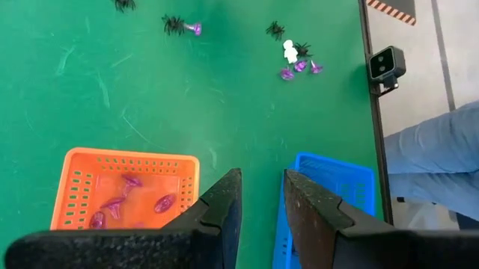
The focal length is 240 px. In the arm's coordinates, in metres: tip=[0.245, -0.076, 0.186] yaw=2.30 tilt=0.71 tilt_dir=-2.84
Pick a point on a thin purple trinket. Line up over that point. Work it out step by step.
Thin purple trinket: at (165, 202)
Spot straight below the gripper: (196, 196)
Gap right in the image ≈ -0.034 m
Gap up in the image ≈ -0.007 m
Image right, in the arm's axes = (cos(yaw), sin(yaw)) = (cos(2.30), sin(2.30)) = (-0.666, 0.746)
Image up, in the arm's axes = (-sin(yaw), cos(yaw)) = (-0.746, -0.666)
Move = gap right * image right + gap up * image up = -0.034 * (-0.666, 0.746) + (-0.007) * (-0.746, -0.666) = (0.028, -0.021) m
Target = tip + move = (0.245, -0.076) + (0.028, -0.021) = (0.273, -0.097) m
Distance to move = sqrt(0.028^2 + (-0.021)^2) = 0.035 m
Lined up already (within 0.02 m)? 0.035 >= 0.02, so no
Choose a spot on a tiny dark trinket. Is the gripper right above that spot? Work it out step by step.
Tiny dark trinket: at (275, 30)
Spot straight below the gripper: (196, 196)
Gap right in the image ≈ 0.108 m
Gap up in the image ≈ 0.253 m
Image right, in the arm's axes = (cos(yaw), sin(yaw)) = (cos(2.30), sin(2.30)) = (-0.666, 0.746)
Image up, in the arm's axes = (-sin(yaw), cos(yaw)) = (-0.746, -0.666)
Move = gap right * image right + gap up * image up = 0.108 * (-0.666, 0.746) + 0.253 * (-0.746, -0.666) = (-0.261, -0.088) m
Target = tip + move = (0.245, -0.076) + (-0.261, -0.088) = (-0.016, -0.164) m
Distance to move = sqrt((-0.261)^2 + (-0.088)^2) = 0.275 m
Lined up (within 0.02 m)? 0.275 >= 0.02, so no
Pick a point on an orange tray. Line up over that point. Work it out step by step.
Orange tray: at (92, 184)
Spot straight below the gripper: (196, 196)
Gap right in the image ≈ -0.107 m
Gap up in the image ≈ 0.010 m
Image right, in the arm's axes = (cos(yaw), sin(yaw)) = (cos(2.30), sin(2.30)) = (-0.666, 0.746)
Image up, in the arm's axes = (-sin(yaw), cos(yaw)) = (-0.746, -0.666)
Move = gap right * image right + gap up * image up = -0.107 * (-0.666, 0.746) + 0.010 * (-0.746, -0.666) = (0.064, -0.086) m
Target = tip + move = (0.245, -0.076) + (0.064, -0.086) = (0.309, -0.162) m
Distance to move = sqrt(0.064^2 + (-0.086)^2) = 0.107 m
Lined up already (within 0.02 m)? 0.107 >= 0.02, so no
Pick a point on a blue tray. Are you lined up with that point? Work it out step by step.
Blue tray: at (345, 178)
Spot straight below the gripper: (196, 196)
Gap right in the image ≈ 0.191 m
Gap up in the image ≈ 0.024 m
Image right, in the arm's axes = (cos(yaw), sin(yaw)) = (cos(2.30), sin(2.30)) = (-0.666, 0.746)
Image up, in the arm's axes = (-sin(yaw), cos(yaw)) = (-0.746, -0.666)
Move = gap right * image right + gap up * image up = 0.191 * (-0.666, 0.746) + 0.024 * (-0.746, -0.666) = (-0.145, 0.127) m
Target = tip + move = (0.245, -0.076) + (-0.145, 0.127) = (0.100, 0.051) m
Distance to move = sqrt((-0.145)^2 + 0.127^2) = 0.193 m
Lined up (within 0.02 m)? 0.193 >= 0.02, so no
